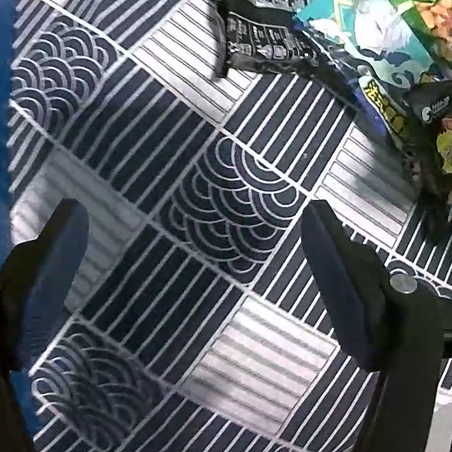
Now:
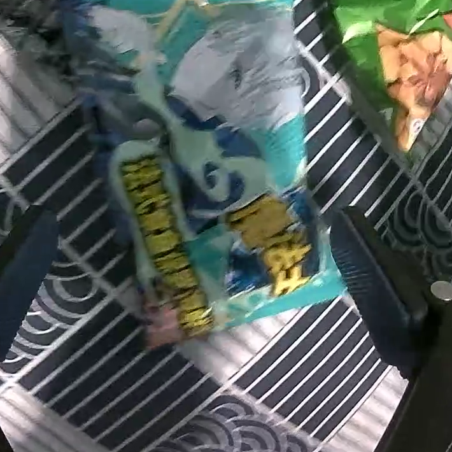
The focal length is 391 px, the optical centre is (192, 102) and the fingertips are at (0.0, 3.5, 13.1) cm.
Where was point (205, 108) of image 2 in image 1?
[376, 48]
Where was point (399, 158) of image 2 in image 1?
[447, 68]
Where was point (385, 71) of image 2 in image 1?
[427, 24]
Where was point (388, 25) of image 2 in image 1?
[420, 0]
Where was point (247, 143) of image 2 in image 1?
[402, 55]
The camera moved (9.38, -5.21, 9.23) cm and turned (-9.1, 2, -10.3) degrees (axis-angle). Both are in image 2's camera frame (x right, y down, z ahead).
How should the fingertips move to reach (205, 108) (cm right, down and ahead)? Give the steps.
In image 1: (376, 48)
Lens distortion: too large to triangulate
Depth ≈ 14.3 cm
Right of the camera = (x - centre x) * depth / focal length = (205 - 192) * 14.3 / 391 = 0.5 cm
Down from the camera = (y - centre y) * depth / focal length = (108 - 102) * 14.3 / 391 = 0.2 cm
From the fingertips = (right, down, depth) - fingertips = (0.5, 0.2, 14.3) - (0.0, 3.5, 13.1) = (0.5, -3.3, 1.2) cm
If I closed now, would that point be between the fingertips? no
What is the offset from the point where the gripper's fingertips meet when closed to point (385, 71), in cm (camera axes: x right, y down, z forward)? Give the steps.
In image 1: (427, 24)
Lens distortion: too large to triangulate
Depth ≈ 15.0 cm
Right of the camera ≈ 8.1 cm
Down from the camera ≈ -1.3 cm
From the fingertips = (right, down, depth) - fingertips = (8.1, -1.3, 15.0) - (0.0, 3.5, 13.1) = (8.1, -4.8, 1.9) cm
If I closed now, would that point be between the fingertips? no
